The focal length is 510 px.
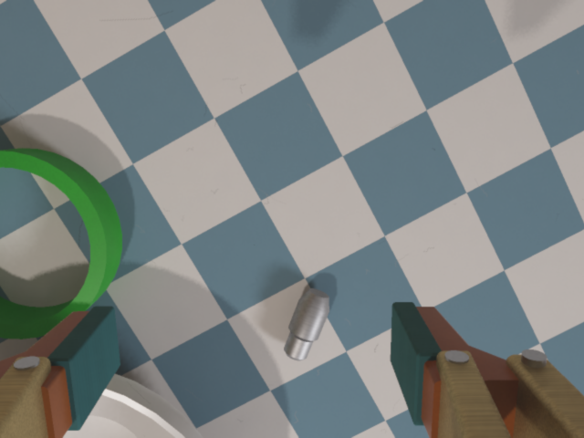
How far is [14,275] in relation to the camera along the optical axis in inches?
10.60

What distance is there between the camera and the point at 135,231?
0.872 ft

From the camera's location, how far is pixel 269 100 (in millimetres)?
255

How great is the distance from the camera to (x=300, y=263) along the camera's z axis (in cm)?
27.0

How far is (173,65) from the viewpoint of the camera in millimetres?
251

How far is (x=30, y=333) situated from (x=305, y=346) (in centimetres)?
13.5

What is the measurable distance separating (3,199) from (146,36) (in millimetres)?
110

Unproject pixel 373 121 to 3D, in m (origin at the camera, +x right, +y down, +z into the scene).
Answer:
(0.041, -0.049, 0.257)

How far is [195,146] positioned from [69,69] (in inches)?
2.77

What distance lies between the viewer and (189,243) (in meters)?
0.267

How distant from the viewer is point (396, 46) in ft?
0.822

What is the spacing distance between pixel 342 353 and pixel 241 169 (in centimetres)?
11.3

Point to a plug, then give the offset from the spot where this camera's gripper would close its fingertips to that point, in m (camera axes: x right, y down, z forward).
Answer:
(307, 323), offset (0.017, 0.023, 0.126)

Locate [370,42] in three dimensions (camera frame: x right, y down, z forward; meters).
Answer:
(0.038, -0.086, 0.250)

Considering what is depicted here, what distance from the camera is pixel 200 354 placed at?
0.915ft
